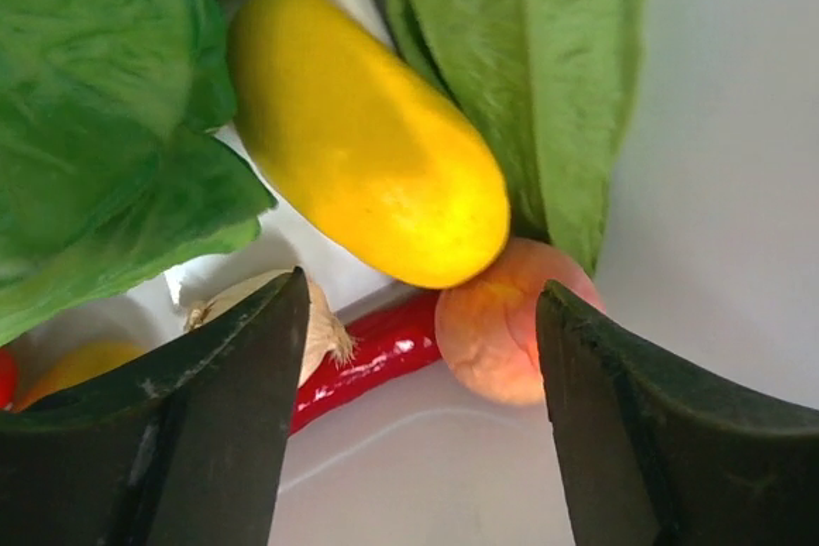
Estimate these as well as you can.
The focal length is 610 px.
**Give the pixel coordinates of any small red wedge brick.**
No small red wedge brick in this image.

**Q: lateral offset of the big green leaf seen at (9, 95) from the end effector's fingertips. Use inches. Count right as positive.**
-2.8

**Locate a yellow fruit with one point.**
(368, 137)

